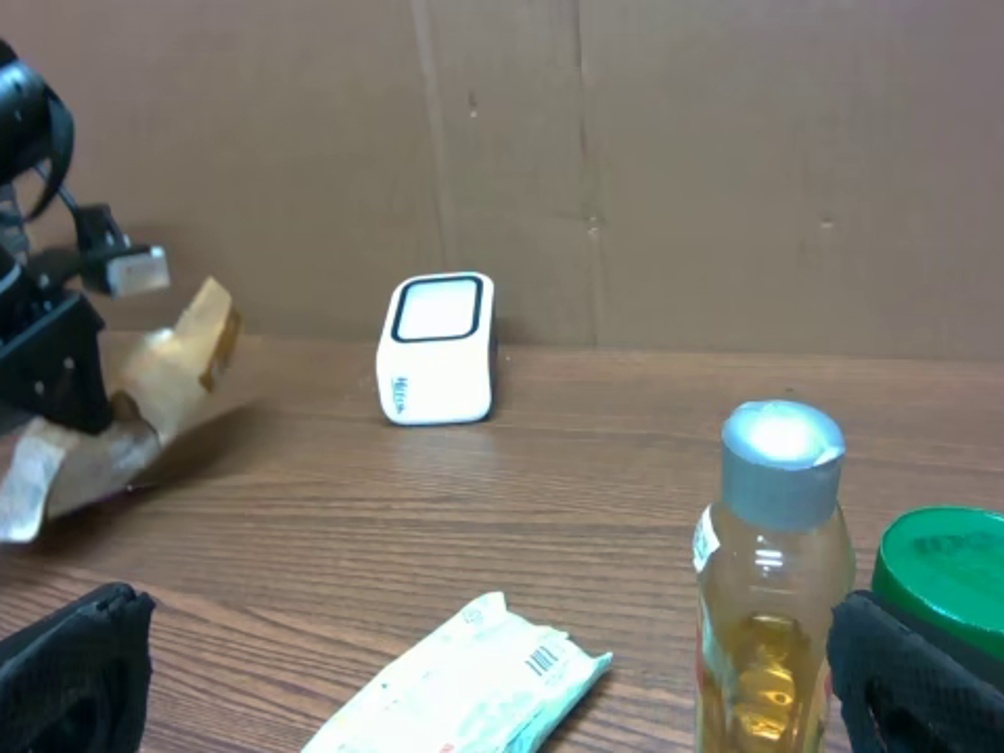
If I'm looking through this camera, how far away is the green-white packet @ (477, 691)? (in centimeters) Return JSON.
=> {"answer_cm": 28}
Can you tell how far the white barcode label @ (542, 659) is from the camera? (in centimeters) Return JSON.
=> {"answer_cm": 29}
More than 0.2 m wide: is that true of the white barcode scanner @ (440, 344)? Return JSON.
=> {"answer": false}
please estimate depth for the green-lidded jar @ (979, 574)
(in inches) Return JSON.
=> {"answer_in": 9}
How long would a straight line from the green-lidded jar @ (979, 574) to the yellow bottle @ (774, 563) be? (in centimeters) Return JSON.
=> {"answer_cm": 11}
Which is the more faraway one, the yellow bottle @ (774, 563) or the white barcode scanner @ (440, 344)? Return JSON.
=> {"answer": "white barcode scanner"}
